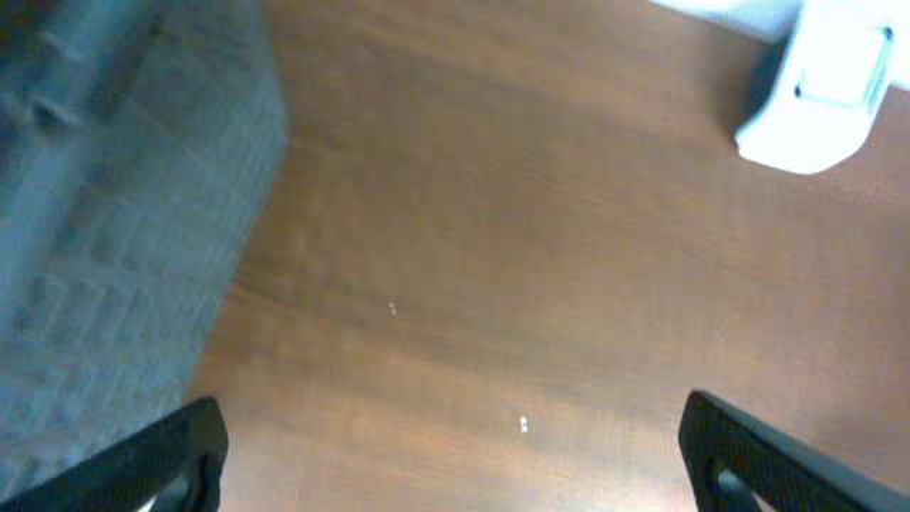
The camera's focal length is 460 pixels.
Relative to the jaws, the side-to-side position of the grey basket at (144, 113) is 134 millimeters to the left.
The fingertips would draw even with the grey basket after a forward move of 134 millimeters.
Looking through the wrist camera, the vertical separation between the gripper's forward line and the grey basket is 41 millimeters up.
